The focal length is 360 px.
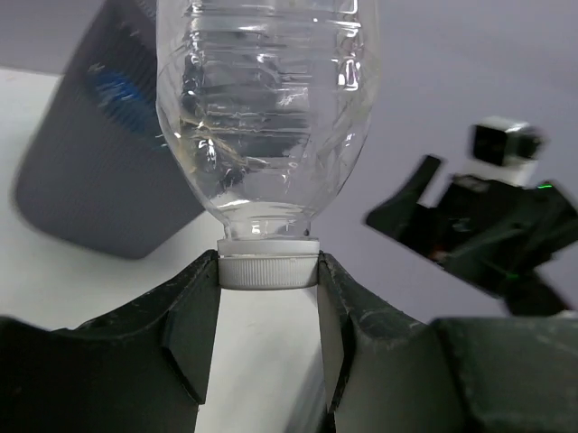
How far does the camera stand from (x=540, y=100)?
1.964 feet

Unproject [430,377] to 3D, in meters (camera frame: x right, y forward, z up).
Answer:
(0.017, 0.040, -0.018)

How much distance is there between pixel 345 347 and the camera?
0.075 metres

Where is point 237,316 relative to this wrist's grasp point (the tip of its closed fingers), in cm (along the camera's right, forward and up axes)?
(-7.0, 45.7, -14.8)

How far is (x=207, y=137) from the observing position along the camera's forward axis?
0.107m

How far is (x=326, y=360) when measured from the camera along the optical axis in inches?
4.42

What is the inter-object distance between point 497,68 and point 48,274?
749mm

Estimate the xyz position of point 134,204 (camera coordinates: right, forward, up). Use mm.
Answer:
(-171, 409, 18)

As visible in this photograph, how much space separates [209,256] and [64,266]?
37.8 cm

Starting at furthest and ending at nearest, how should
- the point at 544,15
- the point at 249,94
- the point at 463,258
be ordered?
the point at 544,15
the point at 463,258
the point at 249,94

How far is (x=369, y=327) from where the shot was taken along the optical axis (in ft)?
0.231

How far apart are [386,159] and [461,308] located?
36.9 centimetres

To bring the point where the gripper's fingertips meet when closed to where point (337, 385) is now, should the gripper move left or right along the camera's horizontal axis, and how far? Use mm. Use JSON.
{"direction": "right", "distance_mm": 19}

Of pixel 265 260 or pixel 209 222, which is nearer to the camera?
pixel 265 260

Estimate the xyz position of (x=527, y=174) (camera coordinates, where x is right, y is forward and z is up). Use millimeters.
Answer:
(246, 351, 45)

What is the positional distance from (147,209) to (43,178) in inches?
4.38

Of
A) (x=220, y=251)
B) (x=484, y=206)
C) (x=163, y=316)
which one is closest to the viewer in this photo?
(x=163, y=316)

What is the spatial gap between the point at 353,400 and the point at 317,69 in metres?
0.086

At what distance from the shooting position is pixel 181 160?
11.0cm

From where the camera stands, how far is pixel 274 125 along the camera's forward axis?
105 millimetres

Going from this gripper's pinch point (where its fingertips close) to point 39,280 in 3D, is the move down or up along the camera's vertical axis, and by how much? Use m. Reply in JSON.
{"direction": "down", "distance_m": 0.052}

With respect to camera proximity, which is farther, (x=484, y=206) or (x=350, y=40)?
(x=484, y=206)

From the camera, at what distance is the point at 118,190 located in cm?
38.9

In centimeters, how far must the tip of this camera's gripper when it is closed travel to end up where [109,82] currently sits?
25.9

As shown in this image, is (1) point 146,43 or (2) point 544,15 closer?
(1) point 146,43

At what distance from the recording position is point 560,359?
0.101ft

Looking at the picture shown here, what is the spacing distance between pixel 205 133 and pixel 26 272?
1.291 ft
